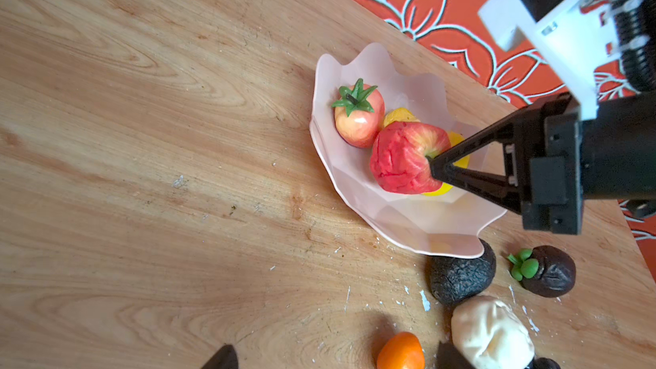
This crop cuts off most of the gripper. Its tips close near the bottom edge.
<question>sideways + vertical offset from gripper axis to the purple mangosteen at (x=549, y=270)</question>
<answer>The gripper should go 10.3 in right and 4.9 in down.</answer>
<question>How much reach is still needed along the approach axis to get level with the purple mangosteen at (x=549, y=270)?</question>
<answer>I'd say 7.7 in.</answer>
